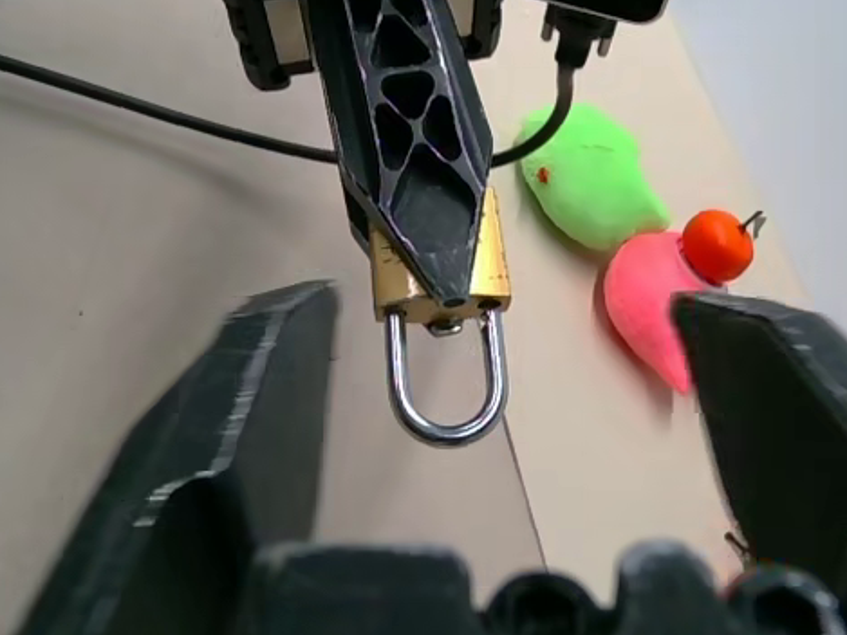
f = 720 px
From this photo, how wide is the small orange, in metres? Round it.
Answer: 0.04
